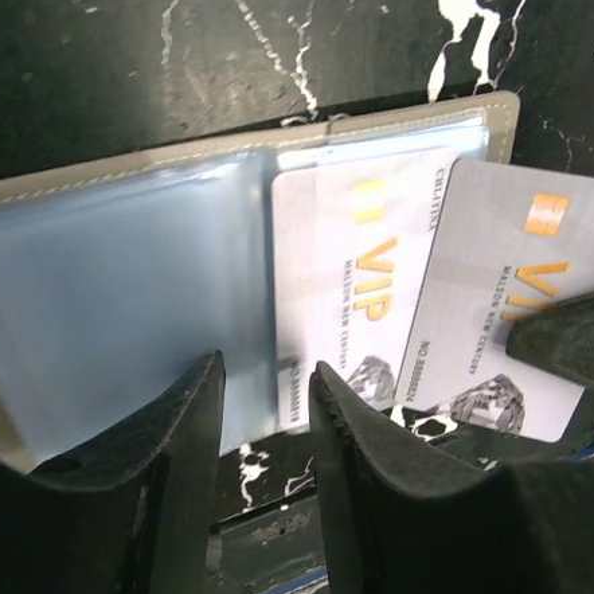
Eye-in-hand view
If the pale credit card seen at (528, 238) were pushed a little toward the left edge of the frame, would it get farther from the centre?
no
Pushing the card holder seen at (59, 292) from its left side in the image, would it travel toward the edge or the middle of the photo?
the middle
